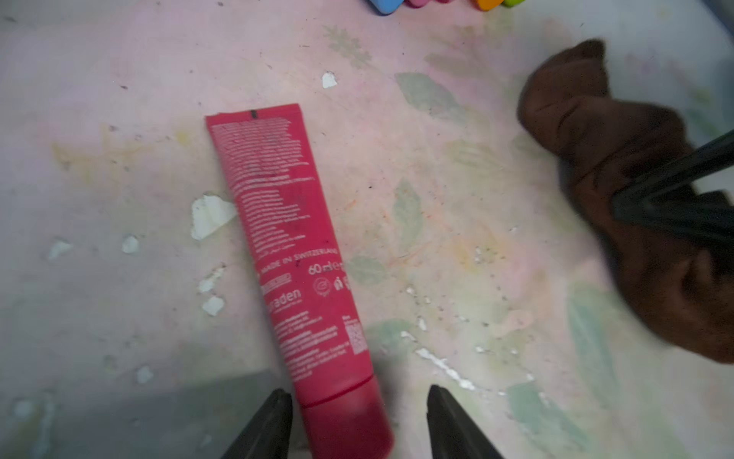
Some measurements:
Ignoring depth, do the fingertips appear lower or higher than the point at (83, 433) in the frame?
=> higher
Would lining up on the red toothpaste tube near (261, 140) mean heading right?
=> no
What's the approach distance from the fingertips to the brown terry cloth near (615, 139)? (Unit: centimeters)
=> 9.4 cm
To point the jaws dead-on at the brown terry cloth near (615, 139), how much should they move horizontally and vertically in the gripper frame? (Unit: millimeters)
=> 146 mm right, 72 mm up
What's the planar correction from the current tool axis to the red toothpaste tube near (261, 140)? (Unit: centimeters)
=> 4.3 cm left, 7.5 cm up
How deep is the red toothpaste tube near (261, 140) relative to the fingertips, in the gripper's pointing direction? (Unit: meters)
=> 0.057 m
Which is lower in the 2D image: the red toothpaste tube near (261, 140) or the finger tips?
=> the finger tips
